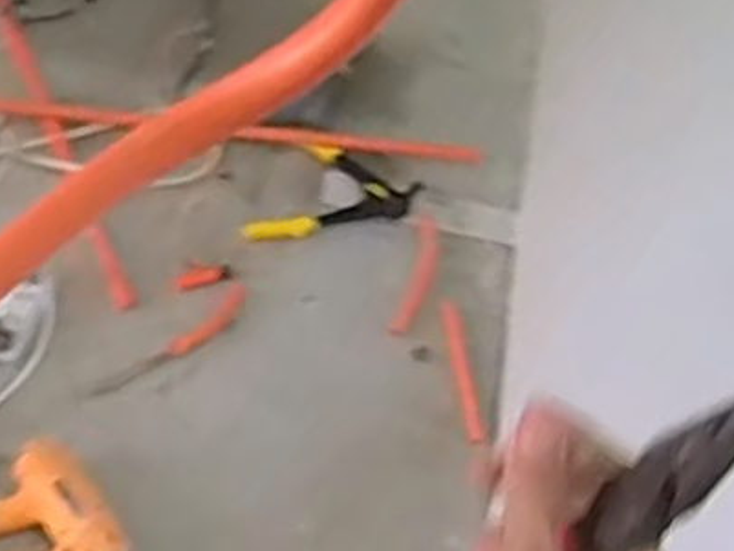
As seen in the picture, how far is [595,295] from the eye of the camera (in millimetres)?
1702

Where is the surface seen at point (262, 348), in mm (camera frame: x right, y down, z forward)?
(-153, 108, 1734)

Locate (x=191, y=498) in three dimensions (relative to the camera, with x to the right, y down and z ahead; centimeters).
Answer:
(-24.2, 30.8, 161.7)

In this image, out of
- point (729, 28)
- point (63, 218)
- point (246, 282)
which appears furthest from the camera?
point (246, 282)

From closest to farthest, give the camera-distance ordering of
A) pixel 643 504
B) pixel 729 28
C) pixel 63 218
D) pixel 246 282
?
pixel 643 504 → pixel 63 218 → pixel 729 28 → pixel 246 282

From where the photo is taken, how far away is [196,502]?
1614 mm

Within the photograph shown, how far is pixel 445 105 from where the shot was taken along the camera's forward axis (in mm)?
1985

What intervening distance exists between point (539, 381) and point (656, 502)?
1325 mm

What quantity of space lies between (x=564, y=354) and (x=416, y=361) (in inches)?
8.62

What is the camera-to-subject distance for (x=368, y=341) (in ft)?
5.718

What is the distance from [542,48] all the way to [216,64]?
1.903ft

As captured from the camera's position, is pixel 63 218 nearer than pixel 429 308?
Yes

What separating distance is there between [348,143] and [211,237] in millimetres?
288

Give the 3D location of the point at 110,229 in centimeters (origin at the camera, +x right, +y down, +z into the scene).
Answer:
(-38.6, -6.9, 178.2)

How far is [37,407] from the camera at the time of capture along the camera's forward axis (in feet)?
5.432

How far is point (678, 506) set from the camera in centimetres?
41.9

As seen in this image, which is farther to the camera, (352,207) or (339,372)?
(352,207)

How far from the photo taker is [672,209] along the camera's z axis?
1607mm

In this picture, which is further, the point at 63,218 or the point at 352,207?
the point at 352,207

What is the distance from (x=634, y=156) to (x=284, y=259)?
0.546 metres

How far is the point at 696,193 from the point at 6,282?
4.051 feet

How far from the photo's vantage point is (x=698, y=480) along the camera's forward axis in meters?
0.418

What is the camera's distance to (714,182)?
1.531 m
